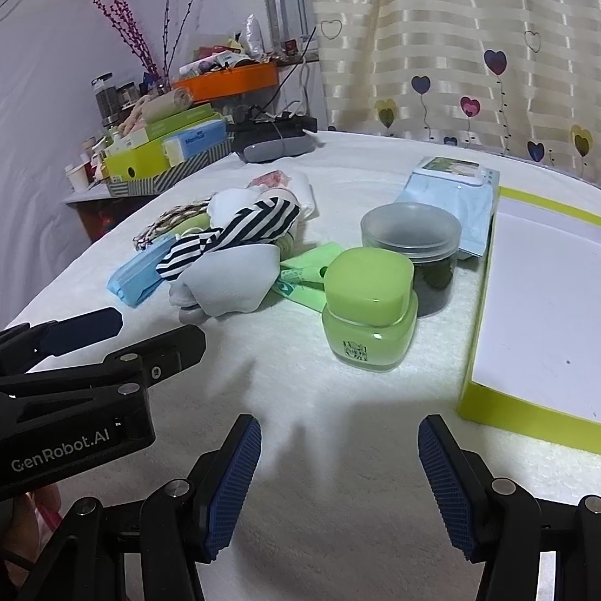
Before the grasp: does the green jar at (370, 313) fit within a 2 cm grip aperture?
No
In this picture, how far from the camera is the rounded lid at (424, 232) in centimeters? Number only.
20.5
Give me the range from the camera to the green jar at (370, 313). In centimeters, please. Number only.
16.9
